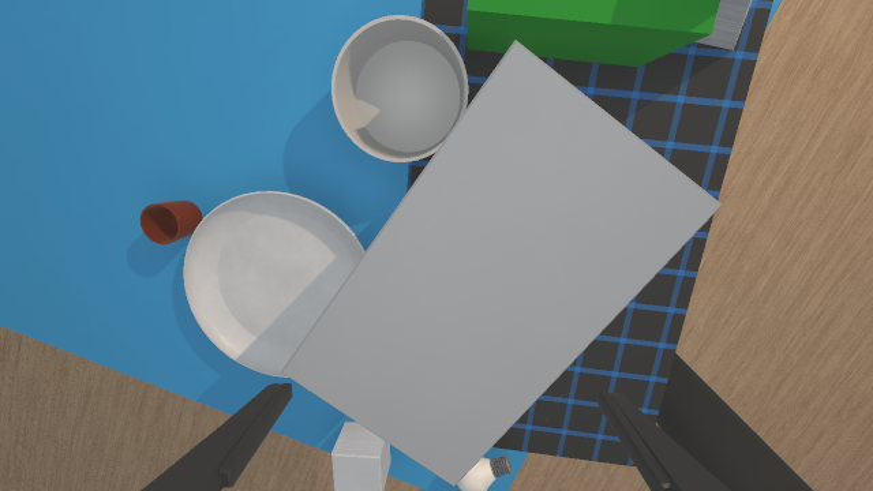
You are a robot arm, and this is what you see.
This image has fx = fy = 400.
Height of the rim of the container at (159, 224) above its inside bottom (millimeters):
30 mm
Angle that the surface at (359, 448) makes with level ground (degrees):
89°
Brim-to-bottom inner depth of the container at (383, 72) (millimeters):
41 mm
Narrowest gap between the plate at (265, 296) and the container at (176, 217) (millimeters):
5 mm
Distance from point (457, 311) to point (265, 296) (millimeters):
288 mm
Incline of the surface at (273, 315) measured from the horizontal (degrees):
0°
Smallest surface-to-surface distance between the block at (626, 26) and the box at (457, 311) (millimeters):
39 mm
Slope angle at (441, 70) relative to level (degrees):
0°
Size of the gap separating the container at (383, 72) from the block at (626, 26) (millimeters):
11 mm
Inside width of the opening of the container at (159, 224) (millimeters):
32 mm
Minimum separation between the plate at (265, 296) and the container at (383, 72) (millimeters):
63 mm
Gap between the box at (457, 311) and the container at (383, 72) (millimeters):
5 mm
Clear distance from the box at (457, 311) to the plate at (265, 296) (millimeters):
14 mm
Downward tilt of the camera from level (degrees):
75°
